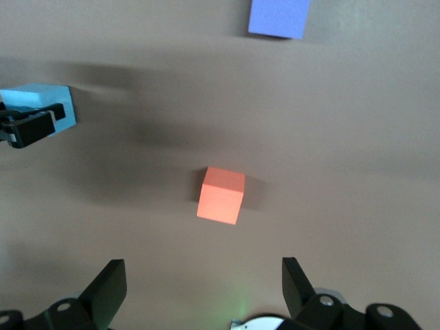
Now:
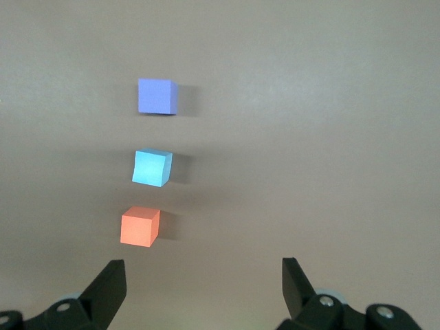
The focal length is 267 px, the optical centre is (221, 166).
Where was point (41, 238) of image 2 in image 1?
[87, 195]
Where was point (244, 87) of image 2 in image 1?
out of view
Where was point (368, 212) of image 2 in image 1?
out of view
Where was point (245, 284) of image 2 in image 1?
[333, 264]
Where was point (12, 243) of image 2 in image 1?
[51, 196]
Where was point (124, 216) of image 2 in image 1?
[204, 185]
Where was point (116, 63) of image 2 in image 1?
out of view
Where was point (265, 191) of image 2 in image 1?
[395, 163]
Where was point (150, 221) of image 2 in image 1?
[240, 195]
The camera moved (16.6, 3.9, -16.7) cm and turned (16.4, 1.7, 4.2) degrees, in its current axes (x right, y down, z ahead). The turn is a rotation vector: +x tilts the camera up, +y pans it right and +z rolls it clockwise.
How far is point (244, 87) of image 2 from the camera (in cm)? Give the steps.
Same point in image 1: out of view, so can't triangulate
Estimated depth: about 53.0 cm
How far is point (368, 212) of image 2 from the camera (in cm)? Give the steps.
Same point in image 1: out of view, so can't triangulate
Estimated depth: about 56.3 cm
